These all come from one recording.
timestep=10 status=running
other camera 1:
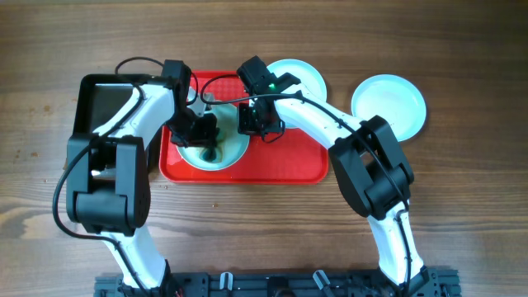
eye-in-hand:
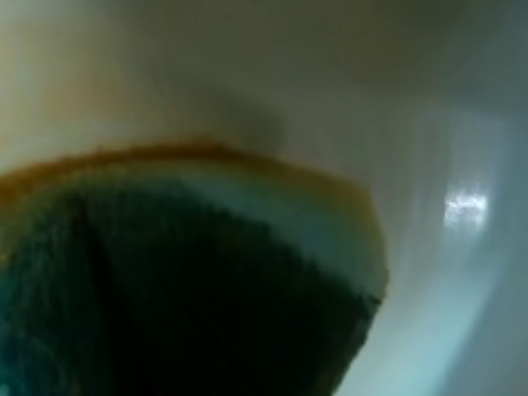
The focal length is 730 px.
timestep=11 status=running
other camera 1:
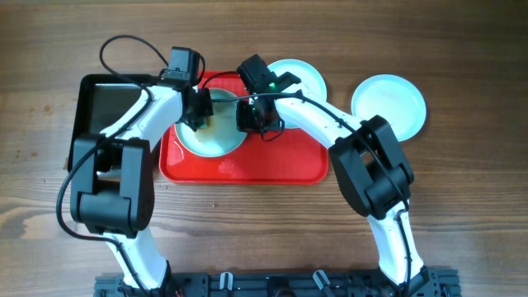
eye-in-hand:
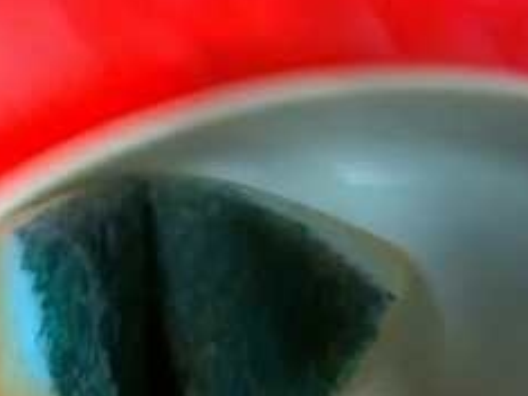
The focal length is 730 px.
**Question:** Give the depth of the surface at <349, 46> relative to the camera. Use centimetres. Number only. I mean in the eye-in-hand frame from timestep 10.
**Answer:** 9.3

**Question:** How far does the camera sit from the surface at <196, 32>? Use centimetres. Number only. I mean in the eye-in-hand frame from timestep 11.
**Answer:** 10.4

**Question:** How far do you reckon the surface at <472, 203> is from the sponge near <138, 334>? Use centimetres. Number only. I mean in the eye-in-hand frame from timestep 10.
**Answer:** 6.2

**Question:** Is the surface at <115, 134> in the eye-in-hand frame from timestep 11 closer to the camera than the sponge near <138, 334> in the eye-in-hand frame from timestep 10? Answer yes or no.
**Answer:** No

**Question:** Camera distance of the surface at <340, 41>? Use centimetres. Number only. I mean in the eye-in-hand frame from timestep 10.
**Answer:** 9.2

